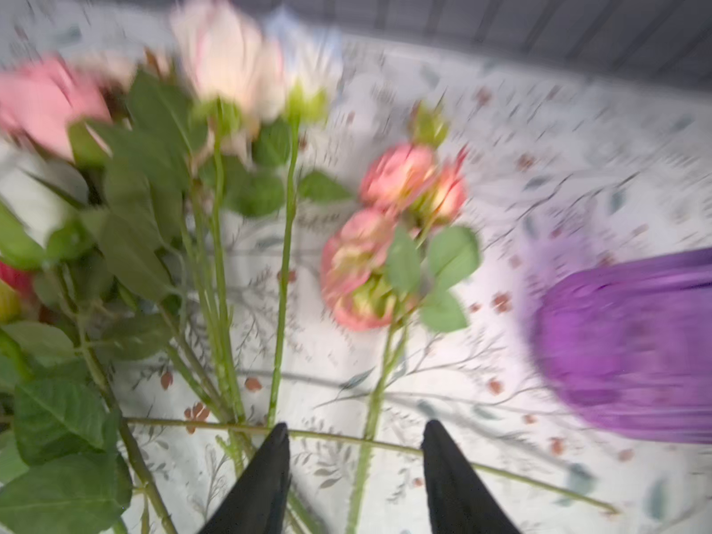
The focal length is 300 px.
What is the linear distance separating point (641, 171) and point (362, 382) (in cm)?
33.1

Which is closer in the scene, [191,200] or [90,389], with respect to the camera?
[90,389]

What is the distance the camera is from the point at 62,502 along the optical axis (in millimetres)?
149

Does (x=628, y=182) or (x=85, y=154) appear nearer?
(x=85, y=154)

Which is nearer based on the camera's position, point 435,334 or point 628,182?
point 435,334

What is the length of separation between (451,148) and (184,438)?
301 mm

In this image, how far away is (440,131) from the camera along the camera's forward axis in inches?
8.55

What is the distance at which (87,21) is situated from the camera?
28.0cm

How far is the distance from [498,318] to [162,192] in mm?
254

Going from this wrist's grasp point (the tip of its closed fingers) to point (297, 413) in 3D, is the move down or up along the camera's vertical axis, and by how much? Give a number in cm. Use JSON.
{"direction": "down", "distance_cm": 4.2}

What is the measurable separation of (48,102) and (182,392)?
18.1 centimetres

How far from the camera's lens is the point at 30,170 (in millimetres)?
160

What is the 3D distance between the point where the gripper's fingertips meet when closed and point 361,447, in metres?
0.126

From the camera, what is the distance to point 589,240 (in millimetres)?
266

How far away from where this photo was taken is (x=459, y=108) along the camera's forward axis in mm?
294

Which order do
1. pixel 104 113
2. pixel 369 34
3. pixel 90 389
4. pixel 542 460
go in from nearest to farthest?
pixel 90 389
pixel 104 113
pixel 542 460
pixel 369 34

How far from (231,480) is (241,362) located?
0.067 m

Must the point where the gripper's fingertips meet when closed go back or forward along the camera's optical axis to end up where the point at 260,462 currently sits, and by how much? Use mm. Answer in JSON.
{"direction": "back", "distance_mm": 19}

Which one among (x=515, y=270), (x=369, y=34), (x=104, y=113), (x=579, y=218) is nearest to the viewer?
(x=104, y=113)

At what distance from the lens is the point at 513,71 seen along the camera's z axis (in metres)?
0.315

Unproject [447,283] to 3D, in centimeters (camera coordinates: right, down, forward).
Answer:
(6.4, 1.1, 20.8)

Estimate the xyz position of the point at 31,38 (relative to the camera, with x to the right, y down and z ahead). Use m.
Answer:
(-0.292, -0.193, 0.270)

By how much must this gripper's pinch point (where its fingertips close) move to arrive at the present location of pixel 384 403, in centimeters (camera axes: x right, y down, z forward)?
(2.1, 3.9, 11.8)

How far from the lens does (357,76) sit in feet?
0.961

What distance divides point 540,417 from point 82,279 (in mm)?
319

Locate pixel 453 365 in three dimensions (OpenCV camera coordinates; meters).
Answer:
(0.073, 0.069, 0.224)

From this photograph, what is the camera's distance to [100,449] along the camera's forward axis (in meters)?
0.161
